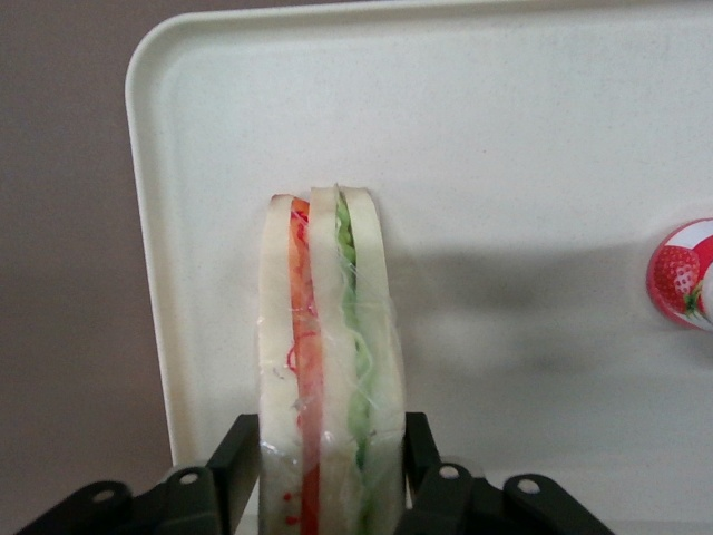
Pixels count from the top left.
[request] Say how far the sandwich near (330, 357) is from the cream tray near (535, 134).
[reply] about 134 mm
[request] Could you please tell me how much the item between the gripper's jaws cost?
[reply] Sorry, the photo can't show that.
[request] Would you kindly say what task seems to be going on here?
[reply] The gripper seems to be picking up or placing a wrapped sandwich on a tray.
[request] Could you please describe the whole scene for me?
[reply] A wrapped sandwich with red and green fillings sits between the black jaws of a gripper, over a pale tray with rounded corners. At the right edge, a round item with a strawberry picture on it is partly in view. The tray rests on a plain brownish-grey surface.
